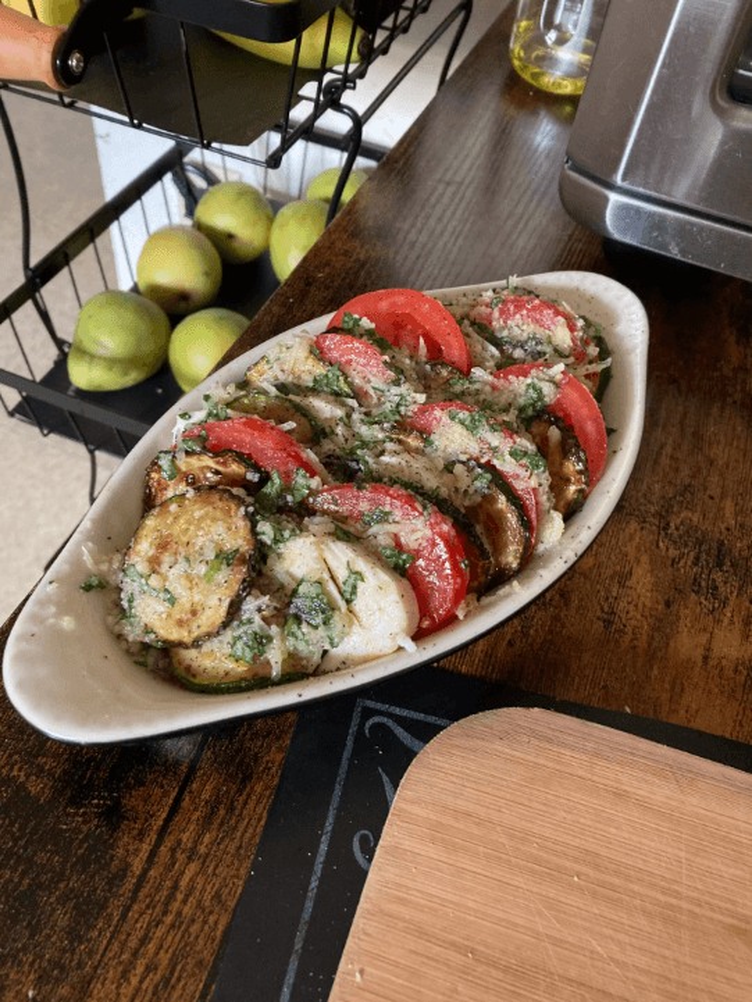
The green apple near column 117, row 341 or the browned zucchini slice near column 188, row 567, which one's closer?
the browned zucchini slice
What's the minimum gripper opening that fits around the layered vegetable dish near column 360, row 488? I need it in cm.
11.8 cm
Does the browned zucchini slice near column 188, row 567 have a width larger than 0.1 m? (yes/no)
no
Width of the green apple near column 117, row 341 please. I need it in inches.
2.7 in
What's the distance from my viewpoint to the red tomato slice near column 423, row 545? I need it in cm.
35.3 cm
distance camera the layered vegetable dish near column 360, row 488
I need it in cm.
35.9 cm
